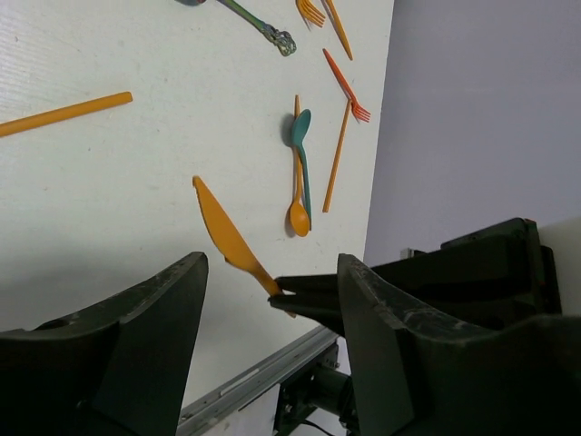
range to pixel 373,419	3.4in
farther from lens, pixel 336,211 or pixel 297,34	Pixel 336,211
pixel 478,312 to pixel 287,132 dist	12.8in
pixel 287,132/pixel 383,143 closer to camera	Pixel 287,132
est. distance pixel 336,211 to pixel 297,34	10.8in
